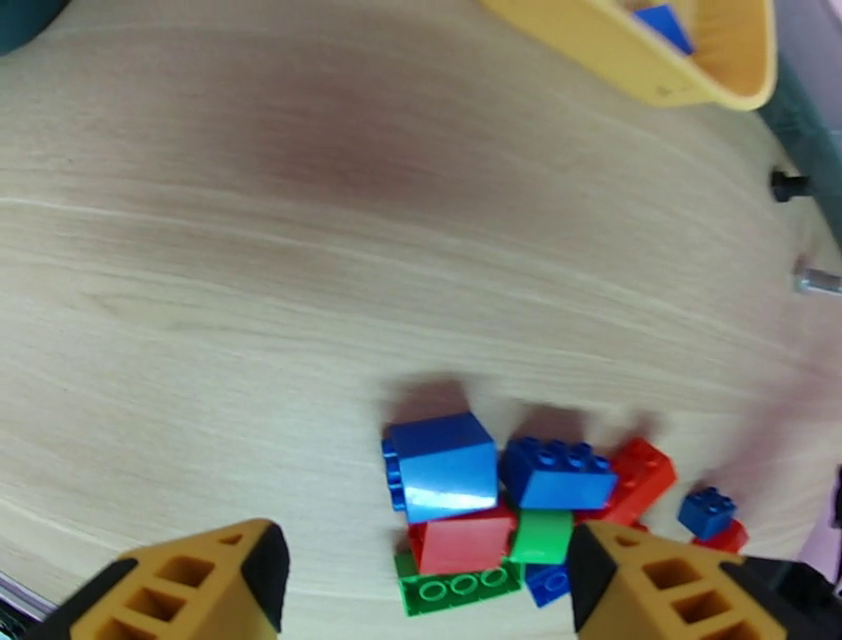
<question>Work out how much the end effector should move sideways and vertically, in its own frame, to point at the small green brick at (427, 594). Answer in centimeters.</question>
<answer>The in-plane displacement from the gripper axis to the small green brick at (427, 594) amounts to 0.1 centimeters left and 12.1 centimeters down.</answer>
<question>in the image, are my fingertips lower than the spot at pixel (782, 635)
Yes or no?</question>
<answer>No.</answer>
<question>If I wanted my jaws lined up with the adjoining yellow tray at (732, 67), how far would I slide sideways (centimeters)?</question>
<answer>For the adjoining yellow tray at (732, 67): 15.3 centimeters right.</answer>
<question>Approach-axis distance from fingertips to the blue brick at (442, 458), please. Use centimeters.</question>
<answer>About 6.5 centimeters.</answer>
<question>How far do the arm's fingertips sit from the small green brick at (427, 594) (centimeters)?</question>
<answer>Roughly 13.2 centimeters.</answer>
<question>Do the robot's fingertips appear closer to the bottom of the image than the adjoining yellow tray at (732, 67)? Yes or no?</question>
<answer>Yes.</answer>
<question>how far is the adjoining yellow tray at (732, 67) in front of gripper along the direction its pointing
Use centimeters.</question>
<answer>About 13.2 centimeters.</answer>
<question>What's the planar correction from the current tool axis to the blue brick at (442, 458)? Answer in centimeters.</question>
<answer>The in-plane displacement from the gripper axis to the blue brick at (442, 458) amounts to 0.5 centimeters right and 3.4 centimeters down.</answer>
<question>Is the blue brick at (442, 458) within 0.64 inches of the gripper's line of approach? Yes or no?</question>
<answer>no</answer>
